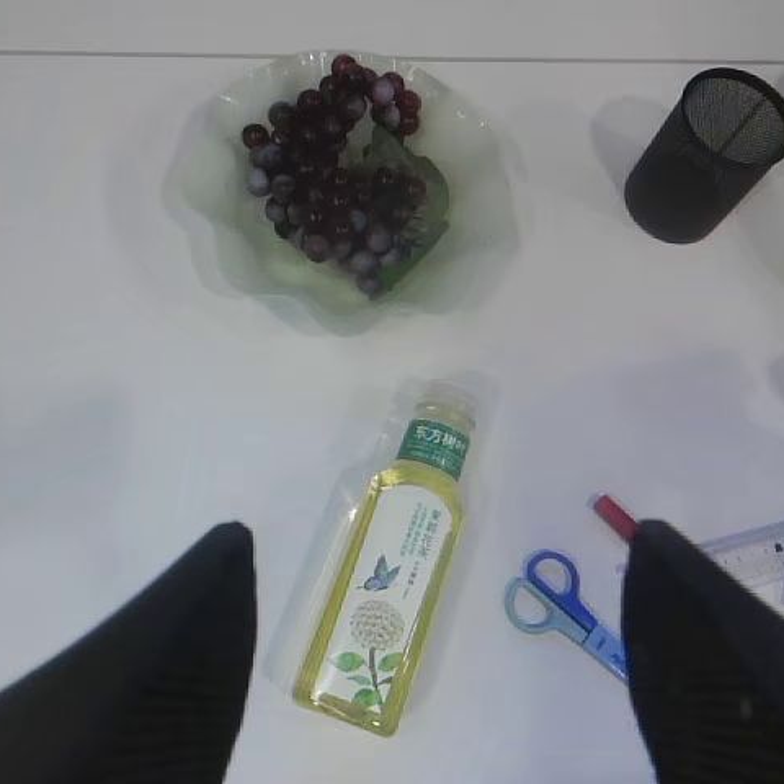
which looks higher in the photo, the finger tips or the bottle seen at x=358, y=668 the finger tips
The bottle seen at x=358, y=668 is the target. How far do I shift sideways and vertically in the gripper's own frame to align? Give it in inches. left by 1.6 inches, down by 8.9 inches
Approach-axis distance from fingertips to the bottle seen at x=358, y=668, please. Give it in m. 0.233 meters
